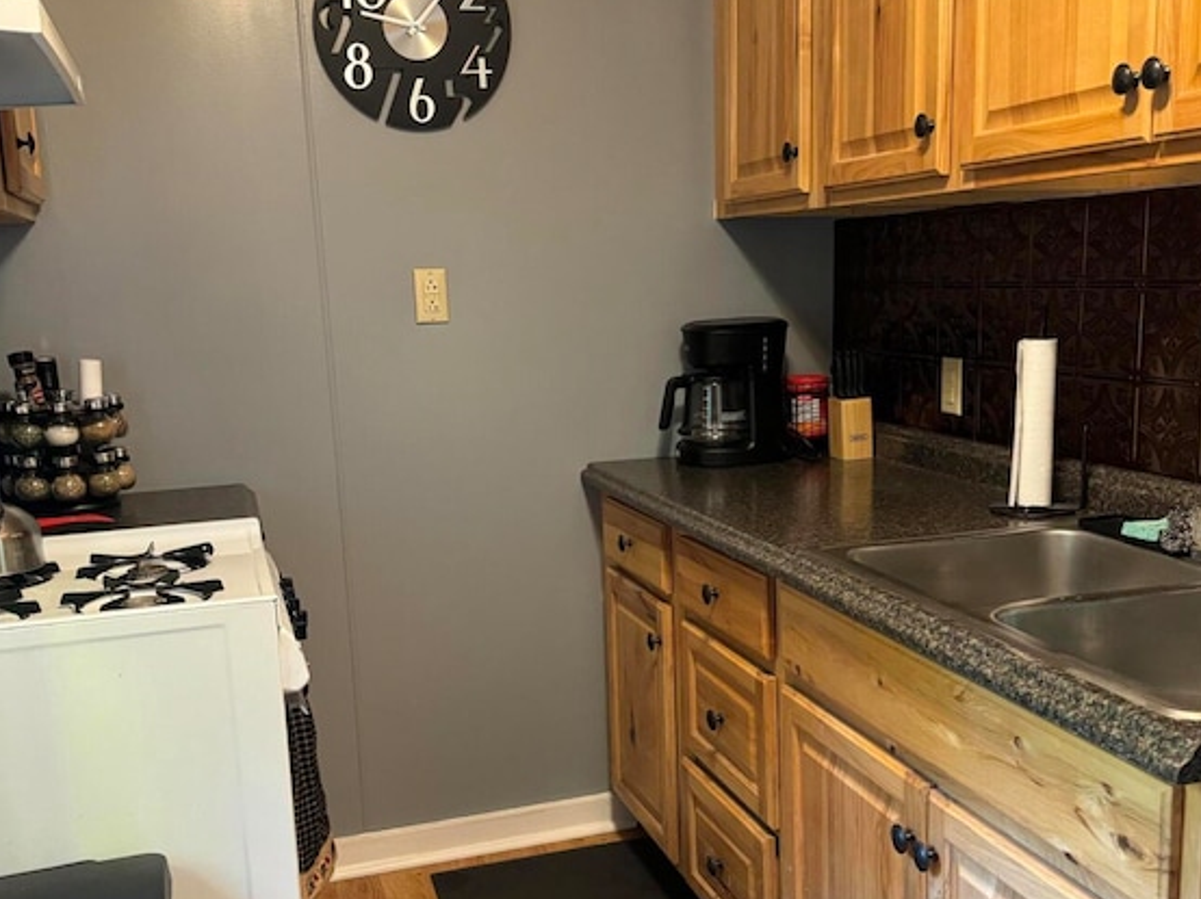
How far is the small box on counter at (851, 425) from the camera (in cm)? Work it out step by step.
Opposite edges: (851, 397), (851, 462)
Real span ≈ 14.2 cm
Span in pixels = 462 − 397 = 65 px
Focal length ≈ 1280 px
Depth = focal length × real span ÷ span in pixels = 1280 × 14.2 ÷ 65 = 279.6 cm
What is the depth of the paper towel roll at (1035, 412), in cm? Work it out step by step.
Opposite edges: (1035, 337), (1029, 509)
Real span ≈ 29.1 cm
Span in pixels = √((1035 − 1029)² + (509 − 337)²) = 172 px
Depth = focal length × real span ÷ span in pixels = 1280 × 29.1 ÷ 172 = 216.6 cm
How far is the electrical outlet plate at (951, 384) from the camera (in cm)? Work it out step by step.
Opposite edges: (951, 357), (951, 418)
Real span ≈ 12.3 cm
Span in pixels = 418 − 357 = 61 px
Depth = focal length × real span ÷ span in pixels = 1280 × 12.3 ÷ 61 = 258.1 cm
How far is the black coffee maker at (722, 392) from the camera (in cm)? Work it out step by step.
Opposite edges: (726, 318), (726, 467)
Real span ≈ 32.1 cm
Span in pixels = 467 − 318 = 149 px
Depth = focal length × real span ÷ span in pixels = 1280 × 32.1 ÷ 149 = 275.8 cm
